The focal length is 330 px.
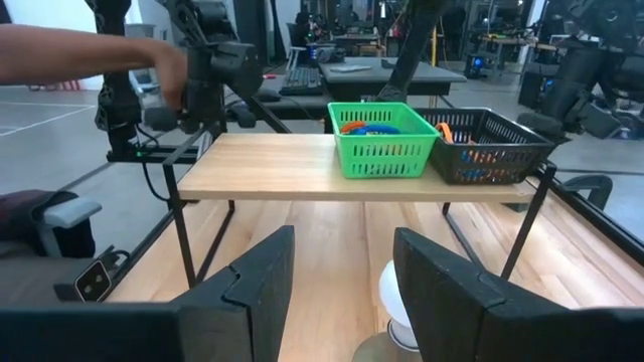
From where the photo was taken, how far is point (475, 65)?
16.037ft

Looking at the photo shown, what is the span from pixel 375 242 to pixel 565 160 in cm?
322.0

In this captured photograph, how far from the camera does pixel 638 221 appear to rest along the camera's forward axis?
2049mm

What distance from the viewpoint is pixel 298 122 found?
1119 mm

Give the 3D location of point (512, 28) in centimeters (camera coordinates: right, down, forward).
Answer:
(273.7, -218.6, 456.8)

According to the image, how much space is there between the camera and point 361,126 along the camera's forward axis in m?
0.445

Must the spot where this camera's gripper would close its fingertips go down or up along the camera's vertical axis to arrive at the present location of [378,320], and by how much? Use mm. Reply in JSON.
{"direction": "down", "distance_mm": 142}

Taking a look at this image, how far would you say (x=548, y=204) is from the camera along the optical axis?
623 millimetres

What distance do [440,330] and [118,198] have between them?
2.563m

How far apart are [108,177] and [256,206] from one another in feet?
8.006

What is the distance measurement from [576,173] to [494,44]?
2909 millimetres

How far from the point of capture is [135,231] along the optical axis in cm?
185.4

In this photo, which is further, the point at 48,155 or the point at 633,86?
the point at 48,155

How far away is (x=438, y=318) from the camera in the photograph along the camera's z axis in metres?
0.076

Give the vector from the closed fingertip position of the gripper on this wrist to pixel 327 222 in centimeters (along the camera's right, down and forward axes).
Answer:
(0.3, 5.0, 45.3)

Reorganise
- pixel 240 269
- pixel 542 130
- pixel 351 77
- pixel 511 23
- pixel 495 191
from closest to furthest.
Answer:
pixel 240 269, pixel 495 191, pixel 542 130, pixel 351 77, pixel 511 23

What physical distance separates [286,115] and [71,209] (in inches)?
24.64

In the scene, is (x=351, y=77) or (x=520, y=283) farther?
(x=351, y=77)

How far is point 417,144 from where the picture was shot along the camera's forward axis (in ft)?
1.168

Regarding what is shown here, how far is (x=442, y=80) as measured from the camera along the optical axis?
1054 millimetres

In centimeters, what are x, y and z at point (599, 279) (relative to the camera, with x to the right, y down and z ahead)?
(38.2, 13.1, 44.0)

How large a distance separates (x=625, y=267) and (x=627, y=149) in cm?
385.9

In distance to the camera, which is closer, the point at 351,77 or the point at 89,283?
the point at 89,283

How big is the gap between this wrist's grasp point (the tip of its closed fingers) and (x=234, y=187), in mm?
274

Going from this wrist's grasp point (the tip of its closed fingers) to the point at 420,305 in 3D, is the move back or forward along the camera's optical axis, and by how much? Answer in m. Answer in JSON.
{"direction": "back", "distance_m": 0.024}

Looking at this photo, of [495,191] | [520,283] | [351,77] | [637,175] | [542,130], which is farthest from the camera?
[637,175]

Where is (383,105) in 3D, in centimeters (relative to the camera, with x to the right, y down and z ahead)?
(9.4, -11.3, 47.4)
